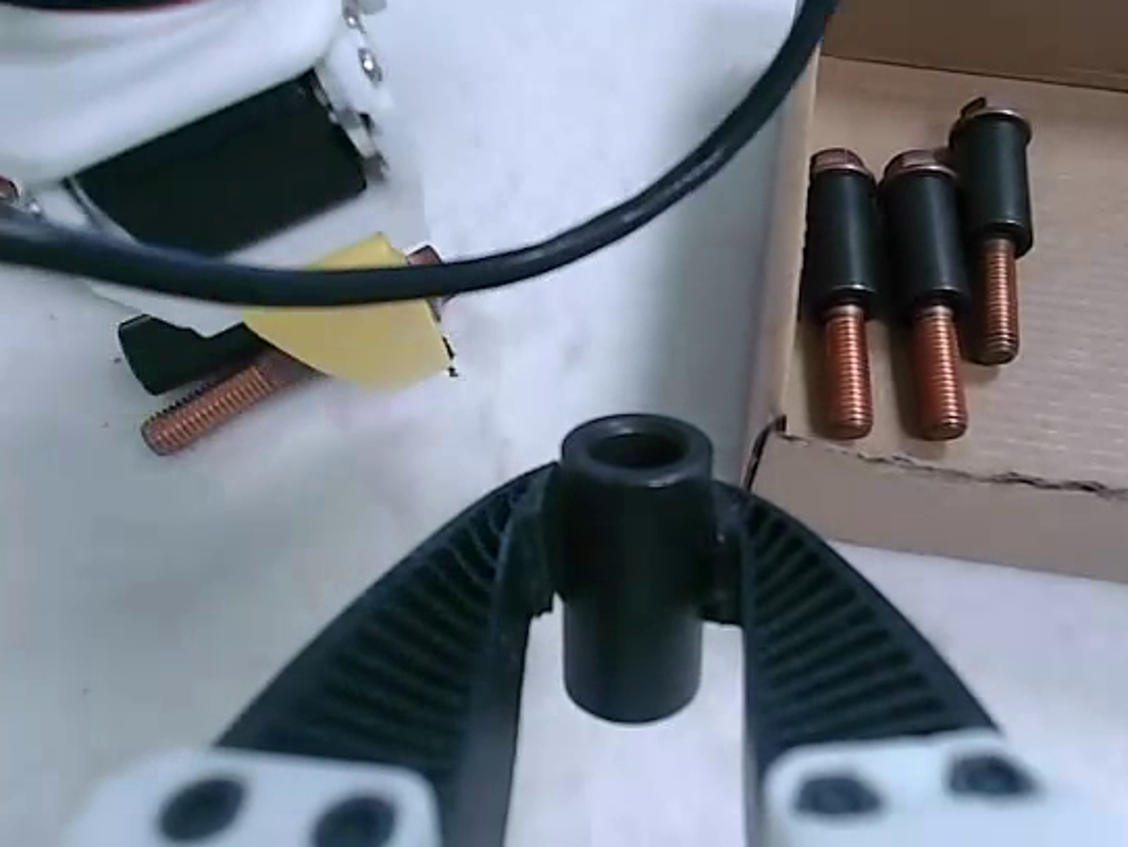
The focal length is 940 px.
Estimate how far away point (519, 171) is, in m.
0.255
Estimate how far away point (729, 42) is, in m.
0.282
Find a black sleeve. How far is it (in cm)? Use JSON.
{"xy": [637, 575], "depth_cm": 11.9}
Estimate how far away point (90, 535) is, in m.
0.200
